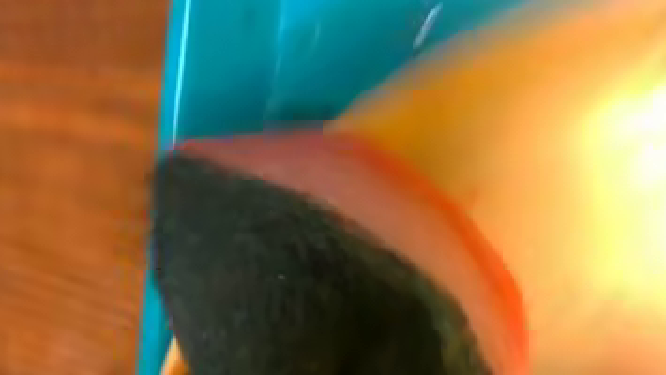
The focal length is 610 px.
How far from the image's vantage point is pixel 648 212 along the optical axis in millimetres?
101

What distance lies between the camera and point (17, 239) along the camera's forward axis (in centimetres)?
12.8

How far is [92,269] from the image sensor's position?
0.409 feet

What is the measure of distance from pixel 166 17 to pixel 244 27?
0.02m

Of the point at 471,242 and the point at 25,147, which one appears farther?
the point at 25,147

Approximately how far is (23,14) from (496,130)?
0.10 m

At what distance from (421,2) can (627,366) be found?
2.72 inches

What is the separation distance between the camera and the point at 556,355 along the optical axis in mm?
108

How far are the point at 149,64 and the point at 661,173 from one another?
90mm

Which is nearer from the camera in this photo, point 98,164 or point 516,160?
point 516,160

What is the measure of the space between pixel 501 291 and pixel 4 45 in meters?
0.11

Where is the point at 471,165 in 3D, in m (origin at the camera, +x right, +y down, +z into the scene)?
(0.021, -0.003, 0.102)

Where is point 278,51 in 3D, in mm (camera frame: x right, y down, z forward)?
(-10, -25, 111)

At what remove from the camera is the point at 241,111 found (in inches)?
4.23

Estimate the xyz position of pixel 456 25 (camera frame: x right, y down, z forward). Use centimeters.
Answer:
(2.0, -2.7, 10.5)

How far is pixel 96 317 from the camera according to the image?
0.13m

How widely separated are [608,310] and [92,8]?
0.11 m

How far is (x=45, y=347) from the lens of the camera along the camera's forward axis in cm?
12.9

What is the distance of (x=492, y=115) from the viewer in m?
0.10

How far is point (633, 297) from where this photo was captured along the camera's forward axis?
10.5 centimetres
